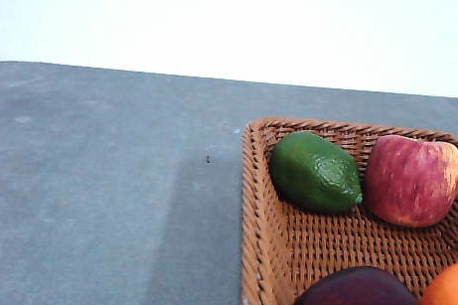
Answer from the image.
1. Which image half, right or left, should the arm drop a lid in so it is on the other side from the green fruit at (314, 172)?
left
2. Pulling the red apple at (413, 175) to centre it in the picture: is the trailing edge its left or right side?
right
3. To set a cup down as far from the red apple as possible, which side of the image should it go on, right or left?
left
